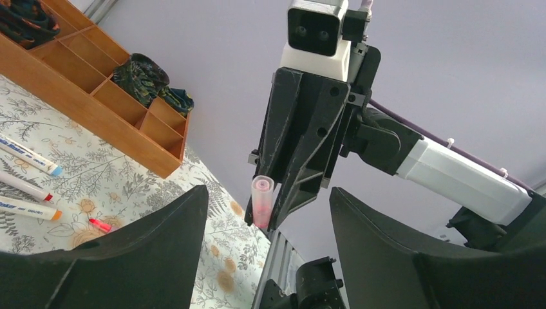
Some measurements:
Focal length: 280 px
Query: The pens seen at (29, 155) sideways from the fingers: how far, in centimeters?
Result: left by 27.8
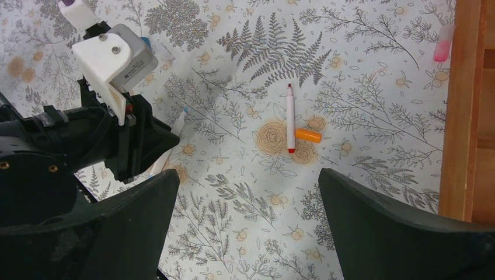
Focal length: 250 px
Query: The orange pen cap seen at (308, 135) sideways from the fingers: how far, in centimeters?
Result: right by 7.1
